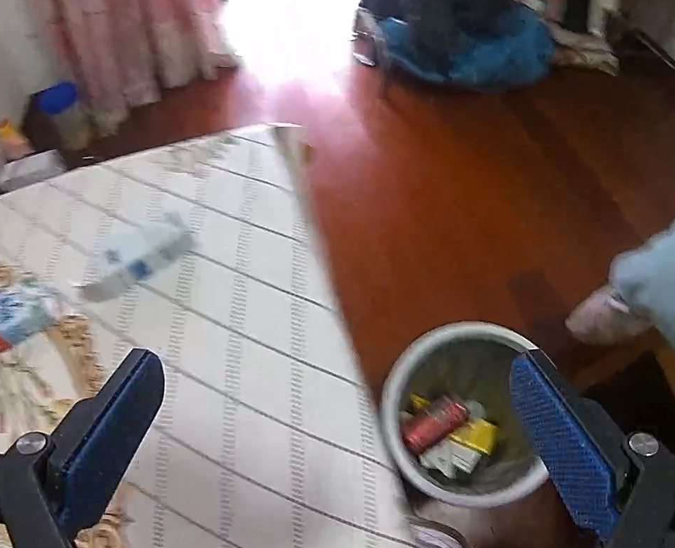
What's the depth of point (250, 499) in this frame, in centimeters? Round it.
31 cm
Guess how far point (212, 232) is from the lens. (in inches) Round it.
17 in
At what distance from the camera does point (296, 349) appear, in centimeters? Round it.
37 cm
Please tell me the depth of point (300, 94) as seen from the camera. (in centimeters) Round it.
124 cm
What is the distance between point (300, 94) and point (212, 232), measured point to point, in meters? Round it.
0.96 m
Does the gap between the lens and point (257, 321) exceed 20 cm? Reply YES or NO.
YES
